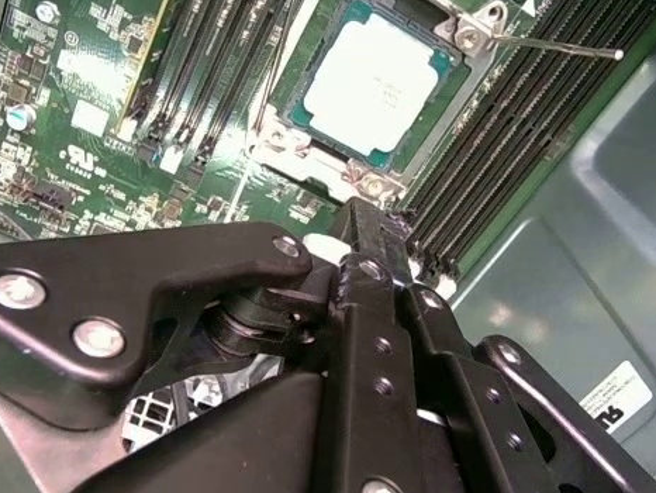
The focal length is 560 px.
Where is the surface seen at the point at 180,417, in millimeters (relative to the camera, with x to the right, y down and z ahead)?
(-62, 73, 234)

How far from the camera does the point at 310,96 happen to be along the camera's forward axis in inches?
8.73

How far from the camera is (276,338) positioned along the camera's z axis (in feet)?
0.362

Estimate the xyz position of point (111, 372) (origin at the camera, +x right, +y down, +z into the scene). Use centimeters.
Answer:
(-2.5, 1.5, 6.5)

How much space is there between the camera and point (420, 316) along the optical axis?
0.395 ft

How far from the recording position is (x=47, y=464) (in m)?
0.062

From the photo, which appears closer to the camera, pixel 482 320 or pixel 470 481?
pixel 470 481

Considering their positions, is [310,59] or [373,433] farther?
[310,59]

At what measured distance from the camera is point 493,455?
78 mm

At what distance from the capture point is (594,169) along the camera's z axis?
0.231 m

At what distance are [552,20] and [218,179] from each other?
150 mm

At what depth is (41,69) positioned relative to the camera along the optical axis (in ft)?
0.726

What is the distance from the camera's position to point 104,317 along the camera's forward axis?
0.234ft

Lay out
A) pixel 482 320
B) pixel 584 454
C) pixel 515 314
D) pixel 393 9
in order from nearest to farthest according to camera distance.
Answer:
pixel 584 454 → pixel 393 9 → pixel 515 314 → pixel 482 320

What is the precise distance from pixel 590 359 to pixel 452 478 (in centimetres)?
12.5

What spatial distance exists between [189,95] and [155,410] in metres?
0.140

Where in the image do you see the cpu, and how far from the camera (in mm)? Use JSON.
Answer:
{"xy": [370, 79], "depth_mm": 219}

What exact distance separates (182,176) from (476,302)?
147 millimetres
